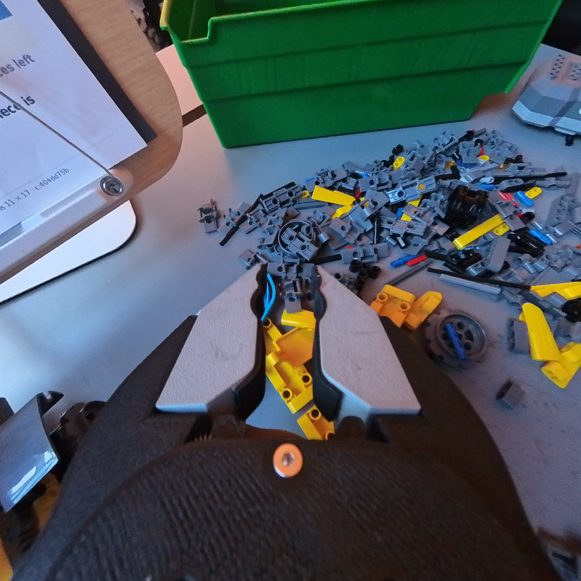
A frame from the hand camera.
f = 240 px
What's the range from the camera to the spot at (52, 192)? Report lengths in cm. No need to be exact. around 14 cm
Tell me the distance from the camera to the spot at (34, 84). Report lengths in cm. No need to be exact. around 13 cm
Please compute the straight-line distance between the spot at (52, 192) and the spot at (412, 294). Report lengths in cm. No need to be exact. around 24 cm
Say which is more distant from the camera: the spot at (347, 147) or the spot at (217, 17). the spot at (347, 147)
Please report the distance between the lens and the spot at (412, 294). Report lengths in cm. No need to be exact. around 18 cm
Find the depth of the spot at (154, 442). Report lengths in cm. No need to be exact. around 6 cm
